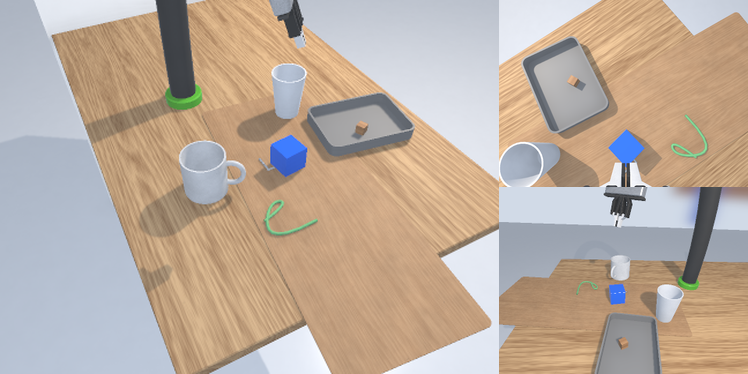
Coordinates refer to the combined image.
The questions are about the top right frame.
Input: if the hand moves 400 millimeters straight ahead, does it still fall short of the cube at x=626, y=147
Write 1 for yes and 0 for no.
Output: 0
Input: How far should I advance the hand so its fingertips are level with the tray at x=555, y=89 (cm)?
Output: 29.5 centimeters
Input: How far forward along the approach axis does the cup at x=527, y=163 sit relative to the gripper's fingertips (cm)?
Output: 20.3 centimeters
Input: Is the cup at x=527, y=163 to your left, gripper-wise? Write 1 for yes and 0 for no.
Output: 1
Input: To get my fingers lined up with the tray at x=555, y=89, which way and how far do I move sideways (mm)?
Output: 174 millimeters left
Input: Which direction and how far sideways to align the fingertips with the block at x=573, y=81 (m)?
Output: 0.124 meters left
